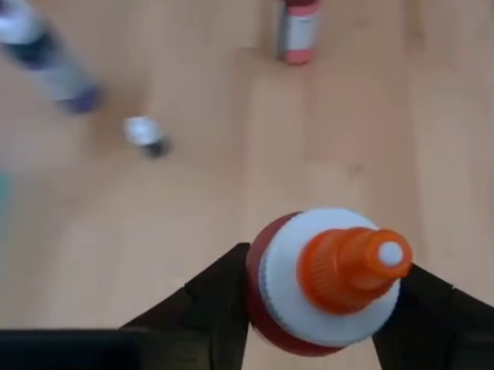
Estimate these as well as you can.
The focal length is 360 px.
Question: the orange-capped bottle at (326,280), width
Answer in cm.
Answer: 3.5 cm

